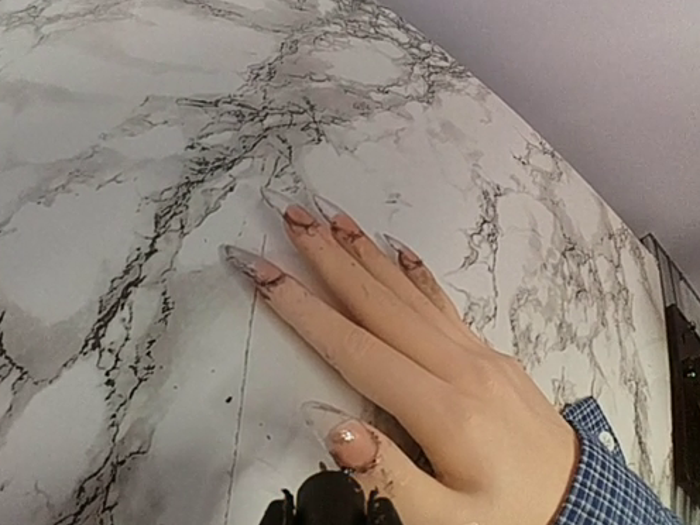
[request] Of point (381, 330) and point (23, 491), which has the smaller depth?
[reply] point (23, 491)
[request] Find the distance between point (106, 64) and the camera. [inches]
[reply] 7.5
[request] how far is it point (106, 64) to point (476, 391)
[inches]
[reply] 8.3
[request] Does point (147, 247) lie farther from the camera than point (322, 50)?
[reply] No
